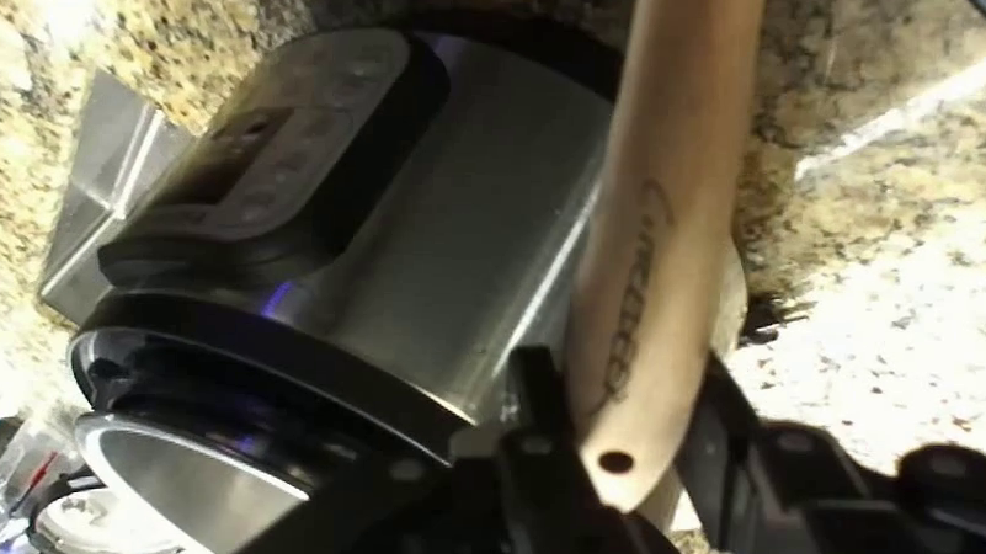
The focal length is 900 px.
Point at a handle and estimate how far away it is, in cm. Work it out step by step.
Location: (651, 268)
Opposite edges: (603, 174), (732, 200)
Apparent size = sqrt((732 - 603)^2 + (200 - 174)^2) = 132 px
True size ≈ 2.1 cm
Depth = focal length * true size / apparent size = 900 * 2.1 / 132 = 14.3 cm
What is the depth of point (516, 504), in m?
0.111
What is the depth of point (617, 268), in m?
0.147
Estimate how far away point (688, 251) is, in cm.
14.5
